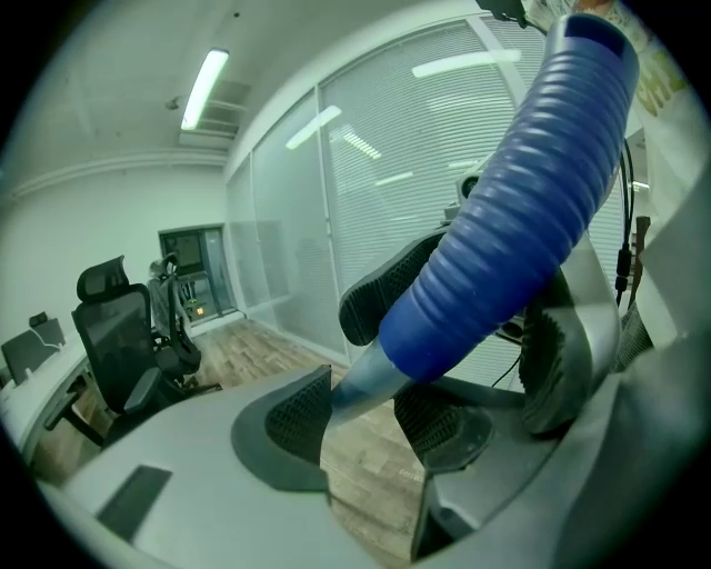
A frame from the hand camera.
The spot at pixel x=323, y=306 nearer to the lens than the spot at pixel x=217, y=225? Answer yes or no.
yes

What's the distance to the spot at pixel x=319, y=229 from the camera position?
around 1.18 m

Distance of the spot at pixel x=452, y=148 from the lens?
around 0.60 m

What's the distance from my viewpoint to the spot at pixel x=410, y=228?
around 0.83 m

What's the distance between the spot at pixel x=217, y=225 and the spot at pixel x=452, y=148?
around 3.63 m

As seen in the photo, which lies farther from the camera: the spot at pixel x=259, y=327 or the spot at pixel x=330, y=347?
the spot at pixel x=259, y=327

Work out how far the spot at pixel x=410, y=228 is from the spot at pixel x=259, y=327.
around 2.56 m

